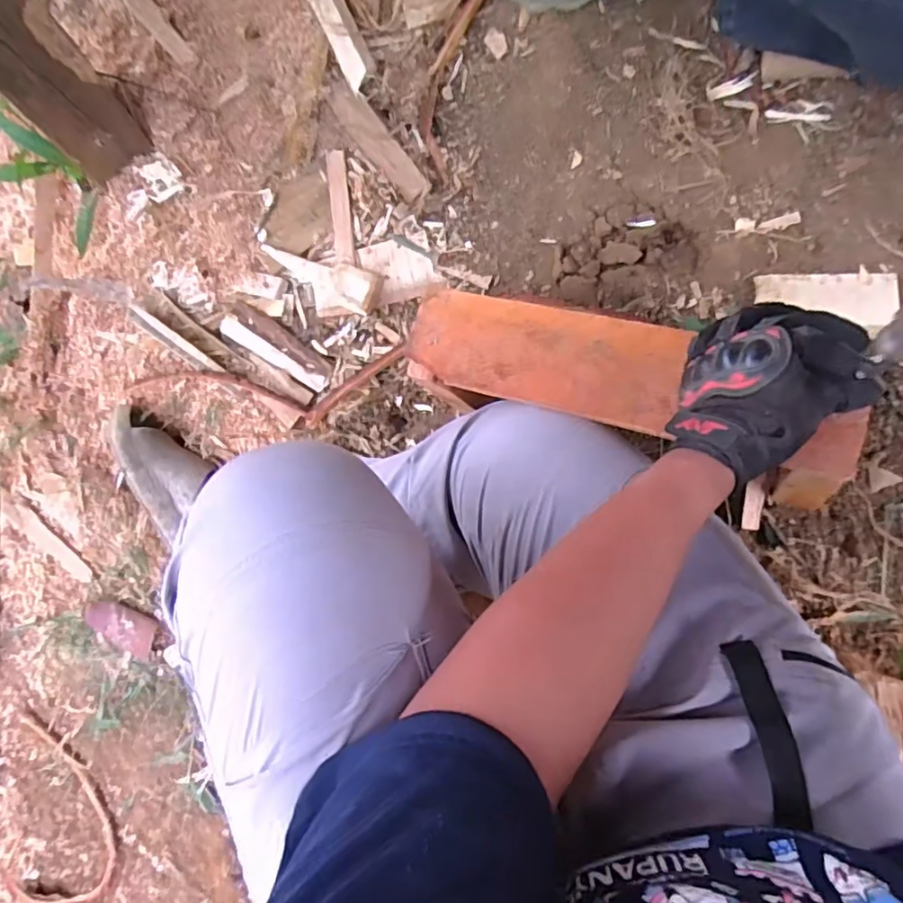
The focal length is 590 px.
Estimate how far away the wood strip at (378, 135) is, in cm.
74.9
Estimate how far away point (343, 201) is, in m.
0.756
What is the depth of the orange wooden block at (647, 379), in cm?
52.5
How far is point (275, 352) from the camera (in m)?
0.781
